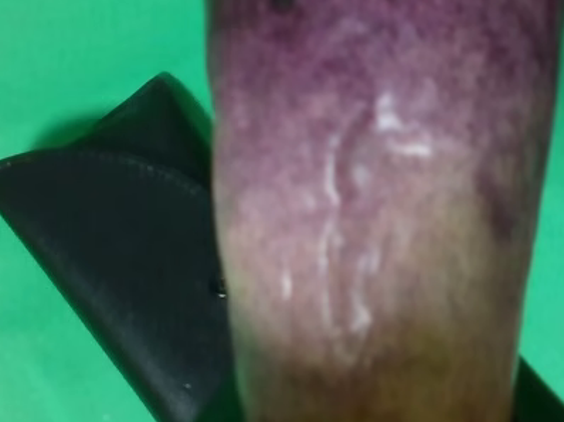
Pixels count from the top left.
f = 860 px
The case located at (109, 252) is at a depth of 17.0 cm.
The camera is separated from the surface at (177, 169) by 16.8 cm.
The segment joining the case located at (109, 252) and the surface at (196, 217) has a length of 1.9 cm.
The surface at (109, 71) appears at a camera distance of 18.1 cm.
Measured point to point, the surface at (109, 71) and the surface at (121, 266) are 4.1 cm apart.
